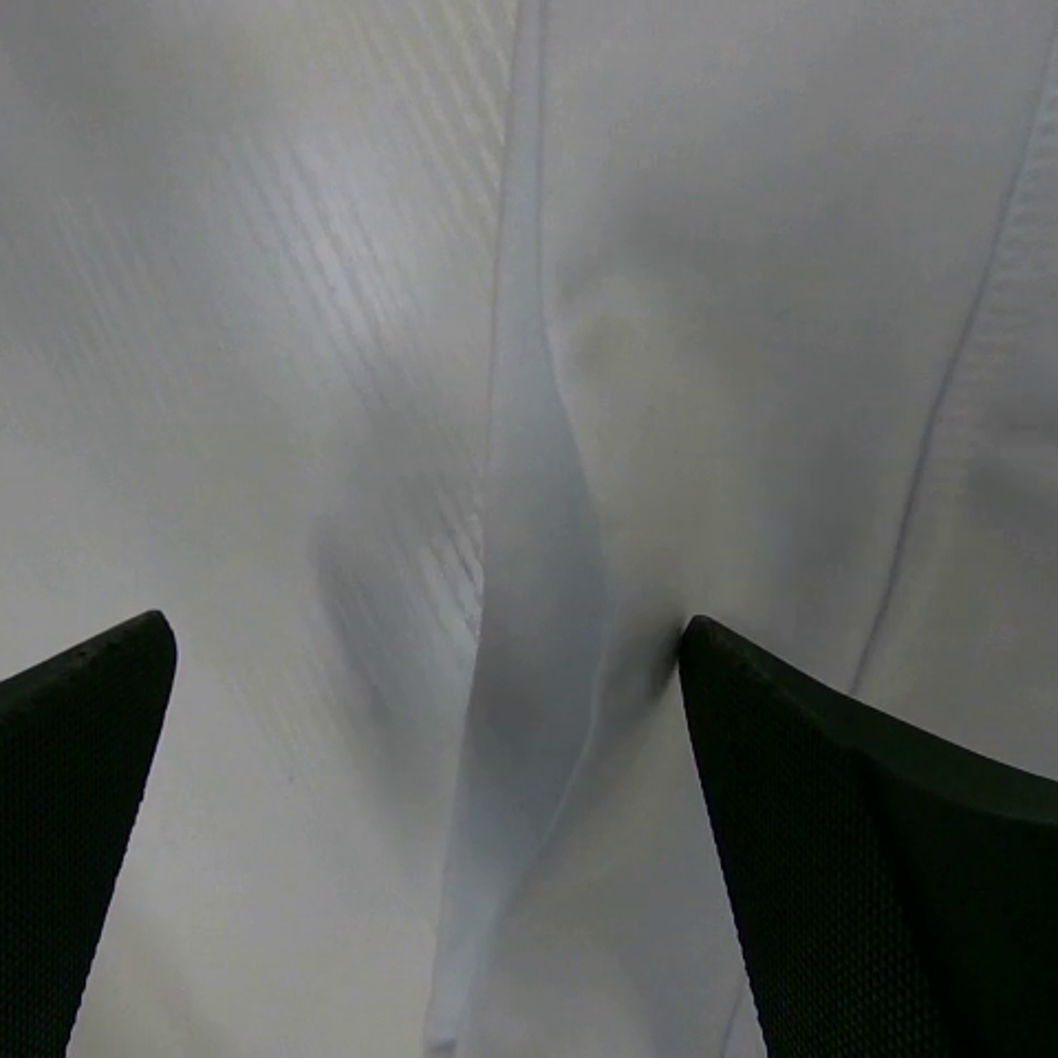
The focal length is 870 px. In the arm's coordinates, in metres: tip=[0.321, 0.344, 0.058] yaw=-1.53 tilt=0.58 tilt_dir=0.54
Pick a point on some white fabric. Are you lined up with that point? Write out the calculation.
White fabric: at (818, 375)
Going straight down, the gripper lands at: (485, 552)
Offset right in the image ≈ 0.060 m
Offset up in the image ≈ 0.042 m
Image right, in the arm's axes = (cos(yaw), sin(yaw)) = (cos(-1.53), sin(-1.53)) = (0.041, -0.999)
Image up, in the arm's axes = (-sin(yaw), cos(yaw)) = (0.999, 0.041)
Move = offset right * image right + offset up * image up = 0.060 * (0.041, -0.999) + 0.042 * (0.999, 0.041) = (0.044, -0.058) m
Goal = tip + move = (0.321, 0.344) + (0.044, -0.058) = (0.365, 0.286) m
Distance to move = sqrt(0.044^2 + (-0.058)^2) = 0.073 m
Lined up (within 0.02 m)? 0.073 >= 0.02, so no
